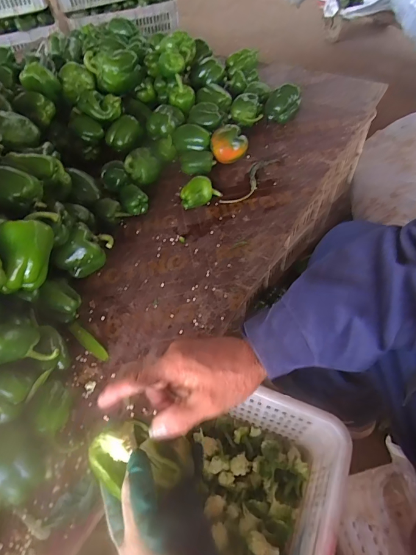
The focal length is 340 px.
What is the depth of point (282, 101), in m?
0.76
